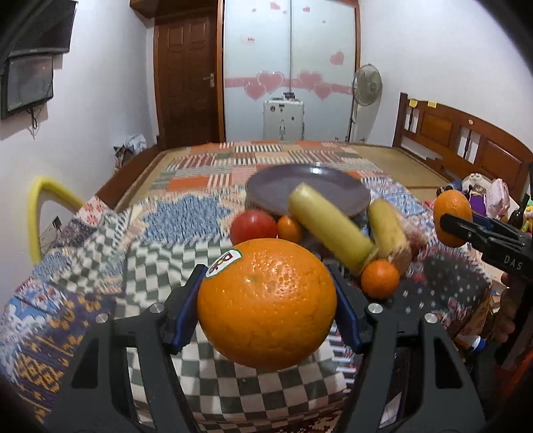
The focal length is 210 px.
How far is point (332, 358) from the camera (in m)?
0.12
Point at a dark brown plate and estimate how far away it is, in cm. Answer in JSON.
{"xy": [269, 188], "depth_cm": 32.4}
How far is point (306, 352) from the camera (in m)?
0.07
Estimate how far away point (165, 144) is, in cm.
250.4
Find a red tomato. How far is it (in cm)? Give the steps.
Location: (252, 224)
Edge pixels: (230, 229), (275, 221)
Size in pixels = √((275 − 230)² + (229 − 221)²) = 46 px
Actual size ≈ 4.7 cm
Depth = focal length × actual size ÷ size in pixels = 210 × 4.7 ÷ 46 = 21.5 cm
